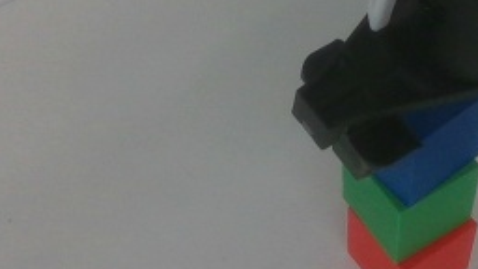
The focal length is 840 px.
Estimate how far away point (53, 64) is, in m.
0.61
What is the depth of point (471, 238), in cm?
45.7
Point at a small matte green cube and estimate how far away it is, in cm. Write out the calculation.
Position in the image: (404, 226)
Opposite edges: (360, 217), (470, 209)
Size in the image = √((470 − 360)² + (217 − 209)²) = 110 px
Physical size ≈ 5.7 cm
Distance = focal length × physical size / size in the image = 840 × 5.7 / 110 = 43.5 cm
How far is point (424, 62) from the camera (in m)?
0.31
